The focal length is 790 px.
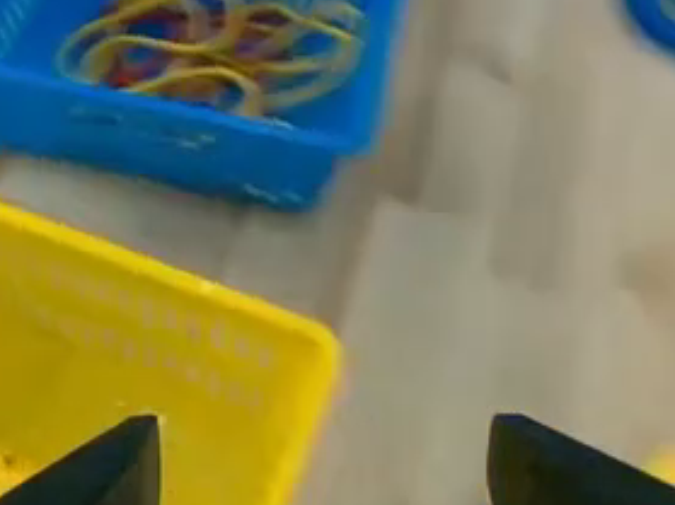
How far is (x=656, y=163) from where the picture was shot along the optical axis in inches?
12.33

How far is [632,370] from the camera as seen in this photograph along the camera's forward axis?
10.54 inches

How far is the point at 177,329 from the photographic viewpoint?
215mm

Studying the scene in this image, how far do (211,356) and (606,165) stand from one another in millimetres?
175

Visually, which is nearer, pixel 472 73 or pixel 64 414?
pixel 64 414

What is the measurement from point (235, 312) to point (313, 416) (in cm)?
3.4

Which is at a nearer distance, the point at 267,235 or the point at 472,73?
the point at 267,235

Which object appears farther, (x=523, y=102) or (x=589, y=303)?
(x=523, y=102)

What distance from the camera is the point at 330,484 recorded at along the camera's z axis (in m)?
0.235

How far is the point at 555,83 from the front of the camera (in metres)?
0.328

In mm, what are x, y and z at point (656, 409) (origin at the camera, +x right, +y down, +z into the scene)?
(103, 52, 262)

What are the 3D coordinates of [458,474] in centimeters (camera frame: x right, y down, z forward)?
(3.7, 6.9, 24.2)

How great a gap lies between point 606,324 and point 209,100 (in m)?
0.161

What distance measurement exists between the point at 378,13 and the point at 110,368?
14.4 cm

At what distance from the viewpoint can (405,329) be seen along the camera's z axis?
0.265 metres

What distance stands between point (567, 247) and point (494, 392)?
0.212ft

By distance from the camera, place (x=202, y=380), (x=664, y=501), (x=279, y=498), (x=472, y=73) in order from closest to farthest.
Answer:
1. (x=664, y=501)
2. (x=279, y=498)
3. (x=202, y=380)
4. (x=472, y=73)

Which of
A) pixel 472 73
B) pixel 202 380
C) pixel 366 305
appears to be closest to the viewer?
pixel 202 380

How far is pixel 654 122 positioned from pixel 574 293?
0.293 ft

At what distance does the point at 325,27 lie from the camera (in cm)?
29.9

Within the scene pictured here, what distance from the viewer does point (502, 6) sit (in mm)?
346

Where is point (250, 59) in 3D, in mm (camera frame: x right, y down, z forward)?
(-33, -72, 297)

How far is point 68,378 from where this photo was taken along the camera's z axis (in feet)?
0.783
